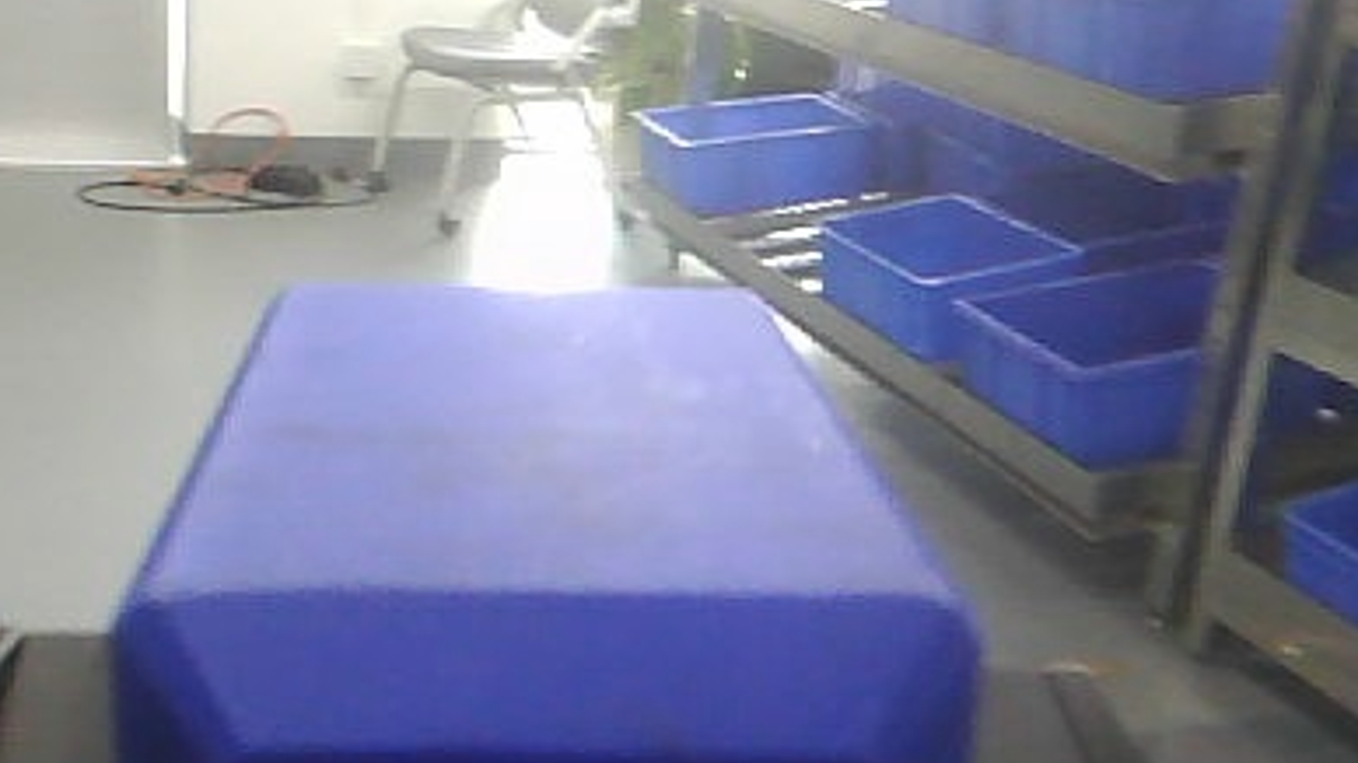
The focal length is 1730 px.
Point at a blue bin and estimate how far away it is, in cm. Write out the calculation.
Location: (883, 246)
Opposite edges: (824, 278), (1055, 278)
Apparent span = 1055 - 824 = 231 px
True span: about 39.3 cm
Depth = focal length * true span / apparent span = 1730 * 39.3 / 231 = 294.3 cm
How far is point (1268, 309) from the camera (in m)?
2.213
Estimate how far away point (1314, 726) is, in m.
2.279
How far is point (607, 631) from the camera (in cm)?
7.9
